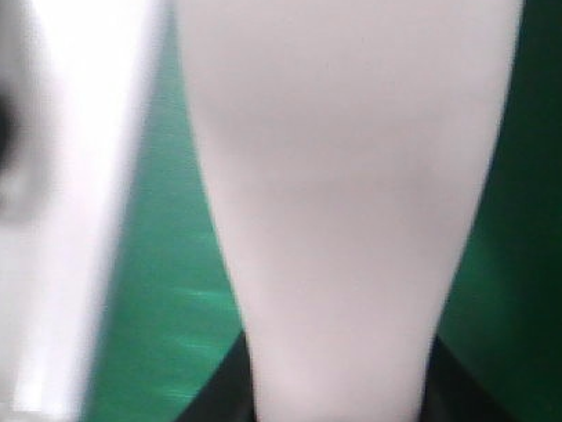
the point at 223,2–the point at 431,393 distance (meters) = 0.059
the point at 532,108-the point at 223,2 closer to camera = point at 223,2
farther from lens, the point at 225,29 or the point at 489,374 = point at 489,374
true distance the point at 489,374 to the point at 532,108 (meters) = 0.093
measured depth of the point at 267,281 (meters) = 0.086
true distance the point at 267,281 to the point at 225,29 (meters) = 0.031
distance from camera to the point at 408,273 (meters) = 0.085
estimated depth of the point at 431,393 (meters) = 0.095
